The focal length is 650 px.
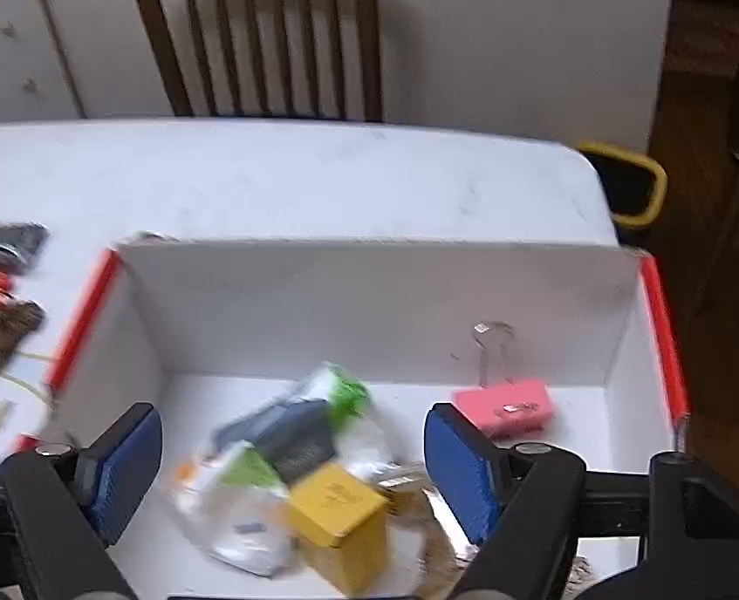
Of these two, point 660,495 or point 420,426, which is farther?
point 420,426

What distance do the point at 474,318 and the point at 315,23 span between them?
3.047ft

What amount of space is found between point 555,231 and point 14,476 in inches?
17.28

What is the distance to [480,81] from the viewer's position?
4.075 ft

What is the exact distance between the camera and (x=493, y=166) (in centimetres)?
52.6

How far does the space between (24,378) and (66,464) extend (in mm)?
368

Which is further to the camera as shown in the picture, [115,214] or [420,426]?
[115,214]

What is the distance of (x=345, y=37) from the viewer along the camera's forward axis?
1.12 meters

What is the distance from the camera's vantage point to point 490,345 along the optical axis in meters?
0.35

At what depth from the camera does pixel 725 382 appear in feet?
4.10

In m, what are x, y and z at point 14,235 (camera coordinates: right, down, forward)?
(-0.291, -0.051, 0.479)

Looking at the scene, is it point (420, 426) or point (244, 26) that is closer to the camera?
point (420, 426)

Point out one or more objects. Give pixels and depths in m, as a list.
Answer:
- wooden chair (257,29): 1.111 m

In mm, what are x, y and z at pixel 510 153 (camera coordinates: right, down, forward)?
(121, -122, 536)

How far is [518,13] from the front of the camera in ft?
3.69

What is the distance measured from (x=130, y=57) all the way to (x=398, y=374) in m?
1.19

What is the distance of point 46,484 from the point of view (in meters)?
0.08

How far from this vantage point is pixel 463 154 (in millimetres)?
539
